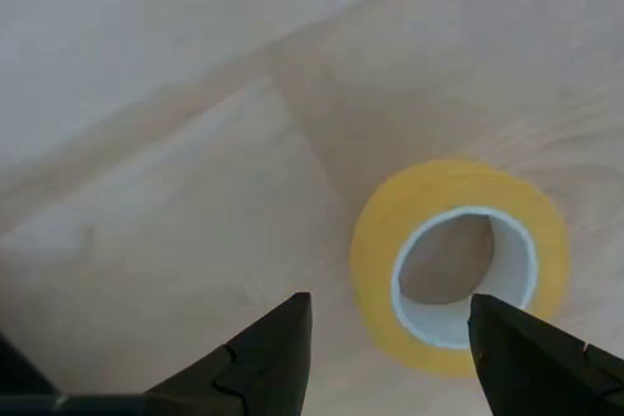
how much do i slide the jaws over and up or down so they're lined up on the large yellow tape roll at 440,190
1.4 cm right, 2.9 cm up
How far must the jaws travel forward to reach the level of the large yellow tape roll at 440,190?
1.0 cm
